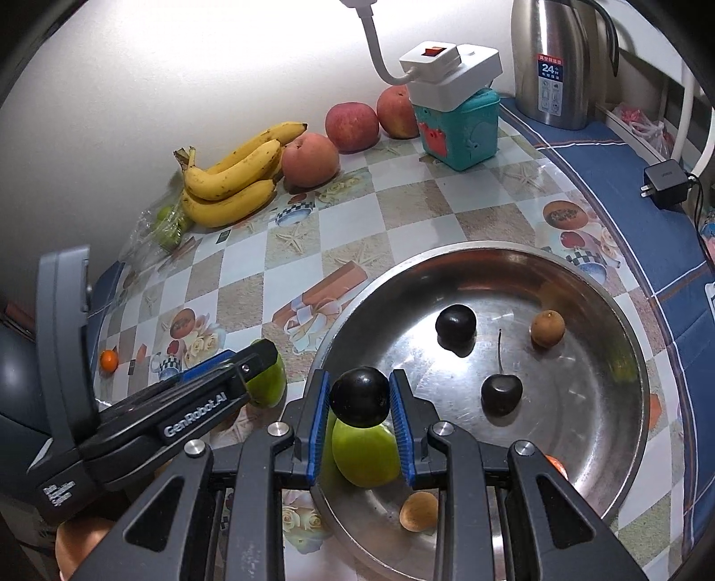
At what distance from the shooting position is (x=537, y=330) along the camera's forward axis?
155 millimetres

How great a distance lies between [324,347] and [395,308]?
0.058 metres

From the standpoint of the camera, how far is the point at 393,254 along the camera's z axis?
0.235 meters

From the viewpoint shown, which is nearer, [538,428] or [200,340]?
[538,428]

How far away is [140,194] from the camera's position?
16.03 inches

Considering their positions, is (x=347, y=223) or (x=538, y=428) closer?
(x=538, y=428)

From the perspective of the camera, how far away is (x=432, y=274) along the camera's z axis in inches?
7.53

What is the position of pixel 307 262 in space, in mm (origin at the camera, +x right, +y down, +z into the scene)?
(-48, -44, 265)

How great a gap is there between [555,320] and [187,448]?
0.203 metres

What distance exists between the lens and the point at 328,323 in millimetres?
227

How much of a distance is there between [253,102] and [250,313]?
1.119 feet

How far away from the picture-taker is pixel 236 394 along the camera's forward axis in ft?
0.364

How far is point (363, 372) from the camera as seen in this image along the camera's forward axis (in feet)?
0.374

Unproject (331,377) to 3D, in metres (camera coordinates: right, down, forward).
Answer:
(-0.016, 0.047, 0.179)

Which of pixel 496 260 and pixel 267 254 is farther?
pixel 267 254

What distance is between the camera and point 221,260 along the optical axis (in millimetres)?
313

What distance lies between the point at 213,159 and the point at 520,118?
51.2 cm
